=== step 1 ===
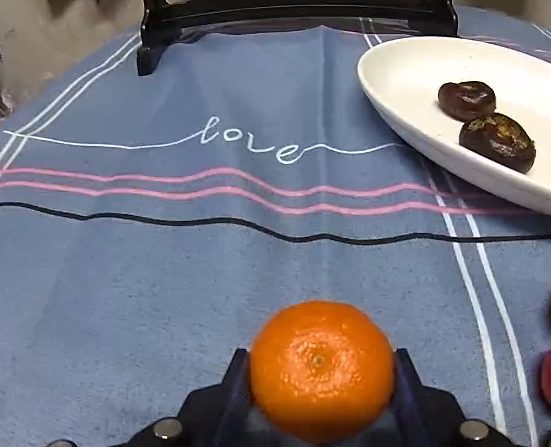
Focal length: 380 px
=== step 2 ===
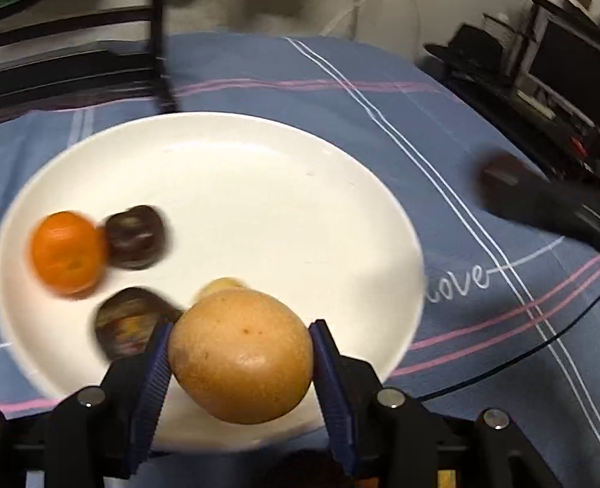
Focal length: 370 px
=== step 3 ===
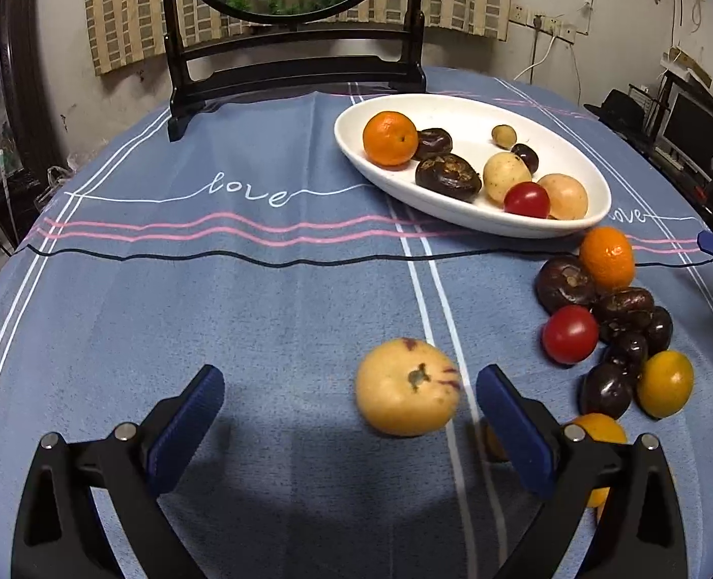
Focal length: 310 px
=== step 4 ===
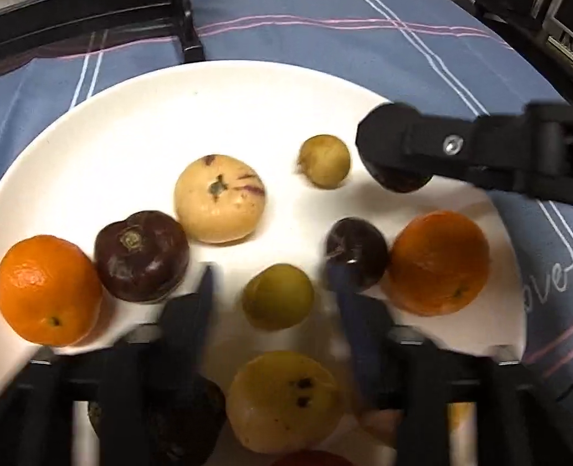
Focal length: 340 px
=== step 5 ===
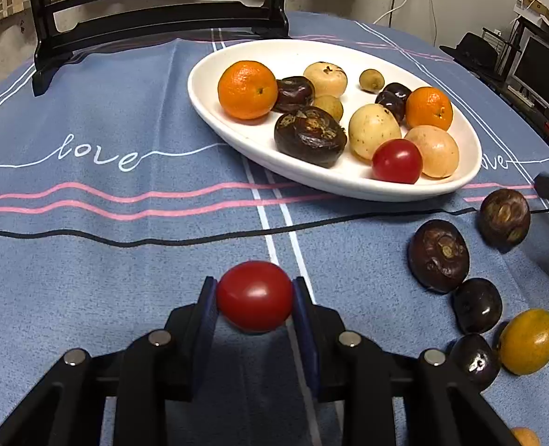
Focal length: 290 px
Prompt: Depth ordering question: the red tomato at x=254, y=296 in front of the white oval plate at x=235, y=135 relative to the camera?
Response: yes

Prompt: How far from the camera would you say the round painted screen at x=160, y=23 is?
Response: around 11.9 inches

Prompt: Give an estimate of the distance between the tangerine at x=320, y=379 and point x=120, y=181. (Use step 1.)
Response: around 6.7 inches

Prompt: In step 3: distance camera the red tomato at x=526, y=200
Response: around 6.7 inches

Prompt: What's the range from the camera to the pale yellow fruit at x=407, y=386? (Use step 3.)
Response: around 4.2 inches

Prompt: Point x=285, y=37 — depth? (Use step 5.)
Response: around 13.0 inches

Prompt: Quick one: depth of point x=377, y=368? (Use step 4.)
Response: around 3.0 inches

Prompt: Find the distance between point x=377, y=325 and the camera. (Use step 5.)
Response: around 5.1 inches

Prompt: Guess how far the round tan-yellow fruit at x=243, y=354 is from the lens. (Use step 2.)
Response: around 3.8 inches

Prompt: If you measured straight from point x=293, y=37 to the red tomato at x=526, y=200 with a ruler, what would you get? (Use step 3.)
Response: around 14.6 inches

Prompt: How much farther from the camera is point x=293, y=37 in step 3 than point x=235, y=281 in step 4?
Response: 6.5 inches

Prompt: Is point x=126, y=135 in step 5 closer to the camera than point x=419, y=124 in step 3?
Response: yes

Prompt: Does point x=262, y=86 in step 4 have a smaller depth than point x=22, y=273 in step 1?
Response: no

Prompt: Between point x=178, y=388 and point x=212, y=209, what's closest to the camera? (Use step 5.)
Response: point x=178, y=388

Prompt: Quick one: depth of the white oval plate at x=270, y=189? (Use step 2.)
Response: around 10.8 inches

